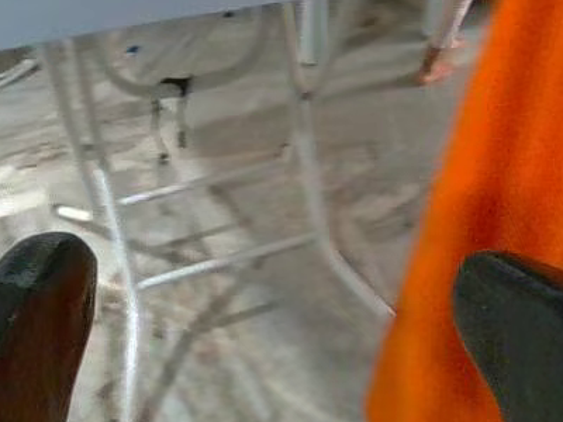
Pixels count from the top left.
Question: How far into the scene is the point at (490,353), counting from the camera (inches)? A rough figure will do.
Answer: ~4 inches.

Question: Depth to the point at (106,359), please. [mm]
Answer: ~981 millimetres.

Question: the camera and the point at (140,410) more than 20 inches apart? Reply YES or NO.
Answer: YES.

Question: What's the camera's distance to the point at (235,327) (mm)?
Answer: ~1036 millimetres.

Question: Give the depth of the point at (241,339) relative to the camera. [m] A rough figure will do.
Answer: ~1.02 metres.

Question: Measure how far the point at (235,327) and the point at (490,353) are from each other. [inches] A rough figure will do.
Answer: ~38 inches.

